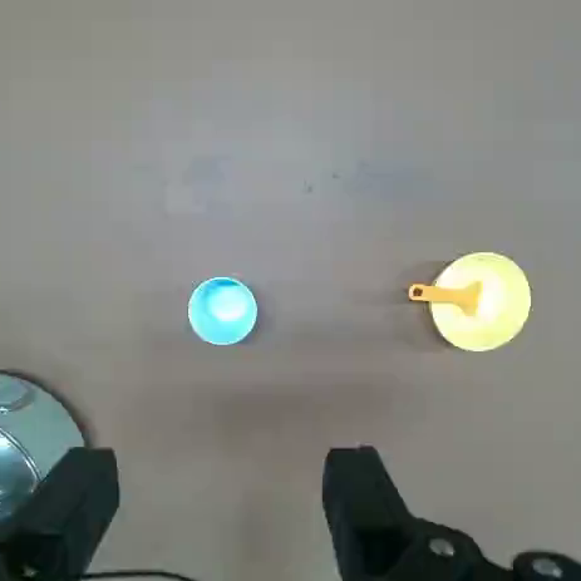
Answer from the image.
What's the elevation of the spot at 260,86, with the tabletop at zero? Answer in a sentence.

It's 0.0 centimetres up.

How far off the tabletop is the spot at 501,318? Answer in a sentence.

Its height is 1.8 centimetres.

